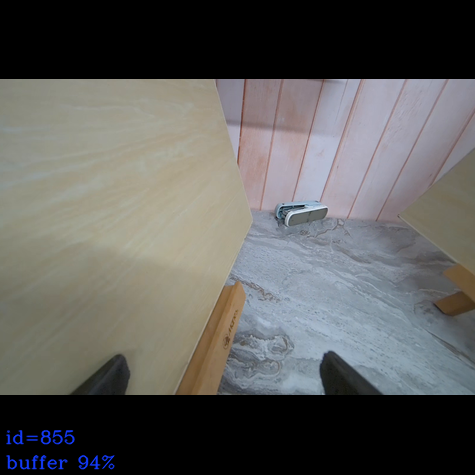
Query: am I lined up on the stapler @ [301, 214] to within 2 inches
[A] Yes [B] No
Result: [B]
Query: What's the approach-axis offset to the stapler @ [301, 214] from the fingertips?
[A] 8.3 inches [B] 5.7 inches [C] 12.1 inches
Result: [C]
